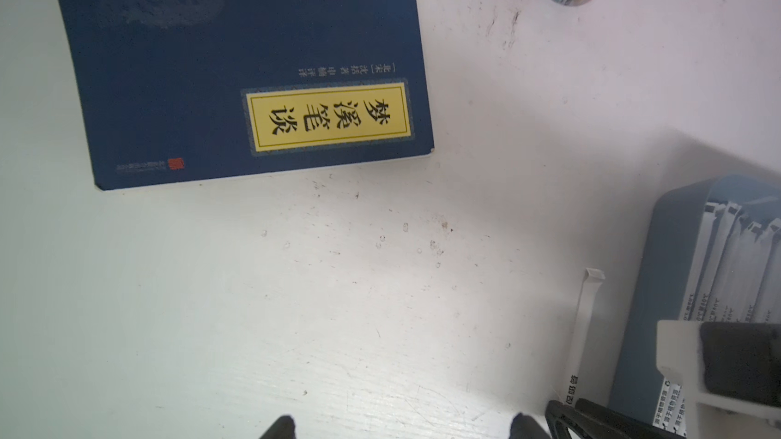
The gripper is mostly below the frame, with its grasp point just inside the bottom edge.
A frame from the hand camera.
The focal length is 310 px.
- To center the gripper on the navy notebook near 230,78, go left or right?
(a) left
(b) right
- a
- Work out how far the navy notebook near 230,78 is from the camera's viewpoint.
(a) 9.4 cm
(b) 5.2 cm
(c) 17.1 cm
(d) 31.1 cm
- c
- Gripper vs the navy notebook near 230,78 in the camera picture: move up or move down to point straight at it?
(a) down
(b) up
- b
